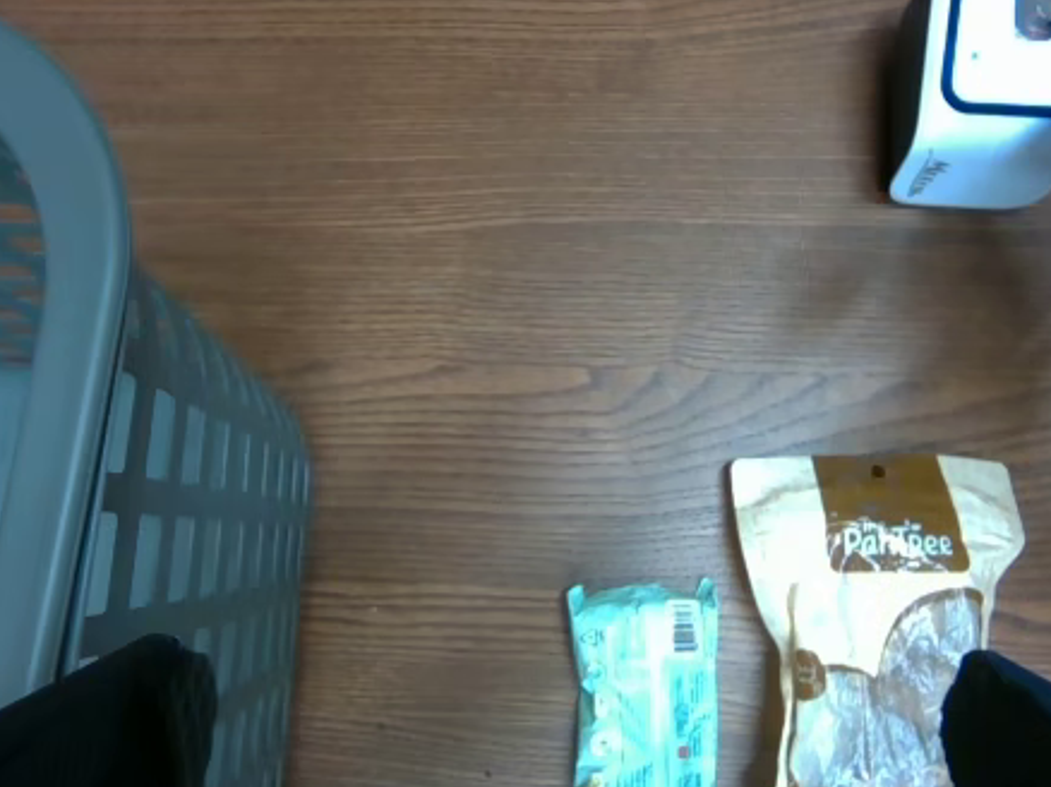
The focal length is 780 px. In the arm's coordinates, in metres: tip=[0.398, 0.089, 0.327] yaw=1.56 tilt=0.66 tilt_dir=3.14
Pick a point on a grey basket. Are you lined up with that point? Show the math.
Grey basket: pixel (53, 457)
Spot straight below the gripper: (573, 595)
Gap right in the picture ≈ -0.101 m
Gap up in the picture ≈ 0.034 m
Picture right, in the arm's axes = (cos(yaw), sin(yaw)) = (cos(1.56), sin(1.56)) = (0.011, 1.000)
Picture up, in the arm's axes = (-sin(yaw), cos(yaw)) = (-1.000, 0.011)
Move = gap right × picture right + gap up × picture up = -0.101 × (0.011, 1.000) + 0.034 × (-1.000, 0.011) = (-0.035, -0.101) m
Target = tip + move = (0.398, 0.089) + (-0.035, -0.101) = (0.363, -0.012) m
Length of the move = √((-0.035)² + (-0.101)²) = 0.107 m
Lined up (within 0.02 m)? 0.107 ≥ 0.02, so no
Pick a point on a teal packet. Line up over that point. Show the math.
Teal packet: pixel (646, 629)
Spot straight below the gripper: (573, 595)
Gap right in the picture ≈ 0.037 m
Gap up in the picture ≈ -0.017 m
Picture right, in the arm's axes = (cos(yaw), sin(yaw)) = (cos(1.56), sin(1.56)) = (0.011, 1.000)
Picture up, in the arm's axes = (-sin(yaw), cos(yaw)) = (-1.000, 0.011)
Move = gap right × picture right + gap up × picture up = 0.037 × (0.011, 1.000) + (-0.017) × (-1.000, 0.011) = (0.017, 0.037) m
Target = tip + move = (0.398, 0.089) + (0.017, 0.037) = (0.415, 0.126) m
Length of the move = √(0.017² + 0.037²) = 0.041 m
Lined up already (within 0.02 m)? 0.041 ≥ 0.02, so no
